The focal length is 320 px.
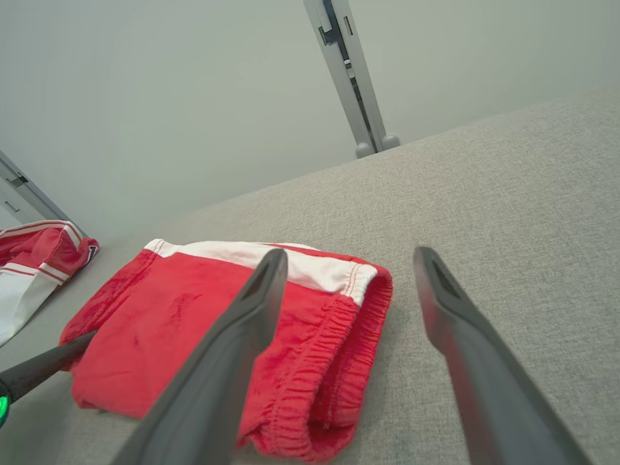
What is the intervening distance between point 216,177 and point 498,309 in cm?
84.0

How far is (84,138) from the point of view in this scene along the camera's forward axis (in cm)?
89.0

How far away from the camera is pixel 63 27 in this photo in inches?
28.24

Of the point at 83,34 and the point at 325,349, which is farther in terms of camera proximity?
the point at 83,34

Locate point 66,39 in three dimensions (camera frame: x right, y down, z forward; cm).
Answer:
(-54.2, -43.1, 73.3)

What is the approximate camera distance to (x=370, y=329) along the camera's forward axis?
0.612 ft

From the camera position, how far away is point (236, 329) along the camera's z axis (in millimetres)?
78

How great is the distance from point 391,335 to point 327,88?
65.1cm

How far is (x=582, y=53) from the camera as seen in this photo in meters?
0.572

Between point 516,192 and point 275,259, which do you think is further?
point 516,192

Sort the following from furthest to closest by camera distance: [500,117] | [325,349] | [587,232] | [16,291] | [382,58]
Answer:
[382,58] > [16,291] > [500,117] > [587,232] > [325,349]

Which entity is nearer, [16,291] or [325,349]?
[325,349]

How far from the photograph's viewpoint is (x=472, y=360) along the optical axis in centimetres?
6.8

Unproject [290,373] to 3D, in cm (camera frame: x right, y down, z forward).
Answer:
(-0.9, 6.8, 15.5)

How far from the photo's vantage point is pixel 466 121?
703mm

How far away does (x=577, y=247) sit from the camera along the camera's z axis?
0.188 m

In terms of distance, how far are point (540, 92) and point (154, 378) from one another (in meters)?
0.827

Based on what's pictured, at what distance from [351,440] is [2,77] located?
3.681 feet

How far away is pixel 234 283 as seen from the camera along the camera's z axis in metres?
0.262

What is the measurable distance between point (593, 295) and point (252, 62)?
739 mm

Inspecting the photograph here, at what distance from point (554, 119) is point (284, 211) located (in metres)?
0.308

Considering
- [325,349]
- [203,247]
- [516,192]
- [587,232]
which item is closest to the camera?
[325,349]

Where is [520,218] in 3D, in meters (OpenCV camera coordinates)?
(0.157, -0.010, 0.224)
